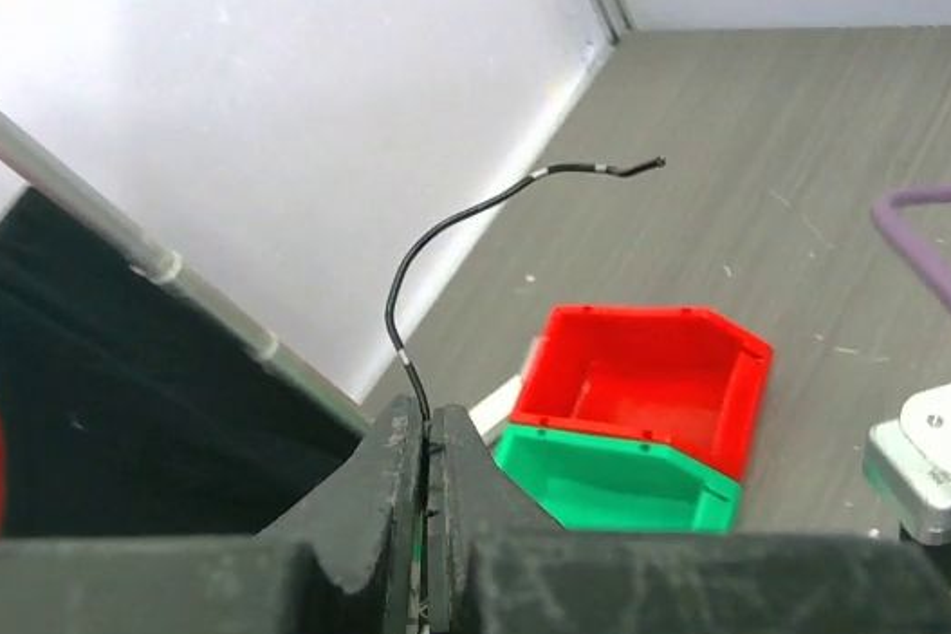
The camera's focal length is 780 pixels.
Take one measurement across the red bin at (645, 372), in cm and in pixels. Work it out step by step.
Actual size ≈ 18.4 cm
Edge pixels: (538, 346), (758, 405)
Size in pixels = √((758 - 538)² + (405 - 346)²) = 228 px
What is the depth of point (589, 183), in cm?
88.6
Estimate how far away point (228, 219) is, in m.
0.742
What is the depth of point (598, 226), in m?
0.839
